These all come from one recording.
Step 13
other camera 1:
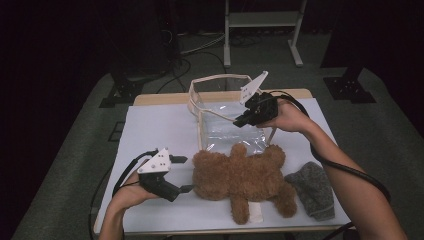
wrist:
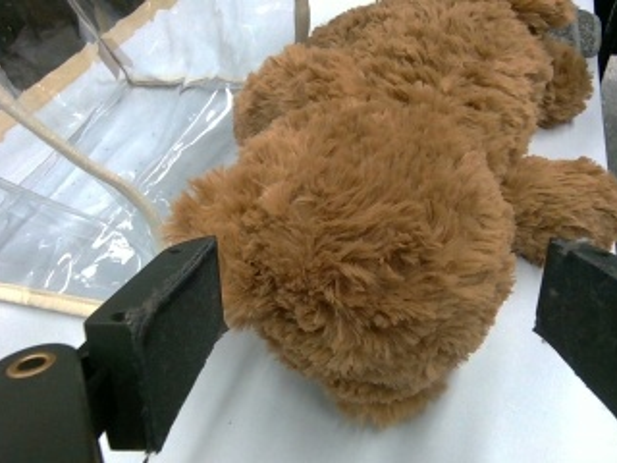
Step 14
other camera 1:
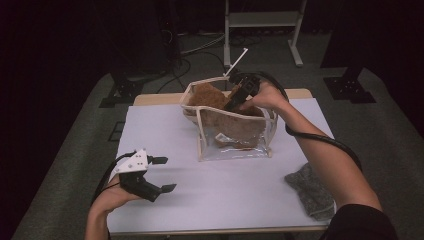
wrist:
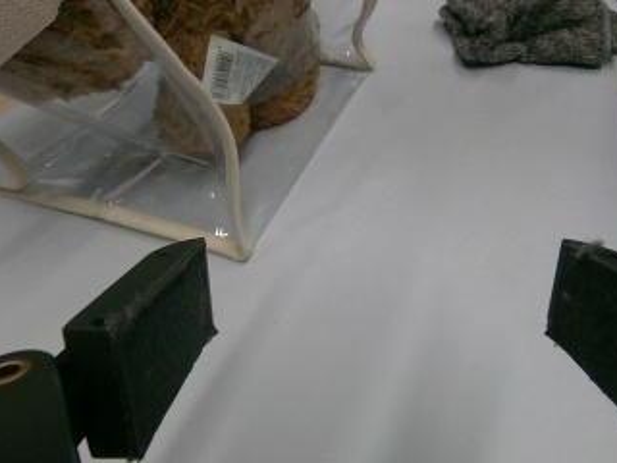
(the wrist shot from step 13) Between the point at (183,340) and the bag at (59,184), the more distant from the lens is the bag at (59,184).
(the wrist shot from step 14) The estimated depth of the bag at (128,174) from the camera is 32.1 cm.
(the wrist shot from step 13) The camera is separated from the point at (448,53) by 19.5 cm.
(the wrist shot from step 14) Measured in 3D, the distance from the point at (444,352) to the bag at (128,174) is 25.3 cm.
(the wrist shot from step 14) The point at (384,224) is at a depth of 26.9 cm.
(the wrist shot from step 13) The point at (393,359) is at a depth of 14.7 cm.
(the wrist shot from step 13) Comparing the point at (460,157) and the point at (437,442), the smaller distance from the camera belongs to the point at (460,157).
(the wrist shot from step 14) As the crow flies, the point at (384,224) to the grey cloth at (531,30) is 27.6 cm.
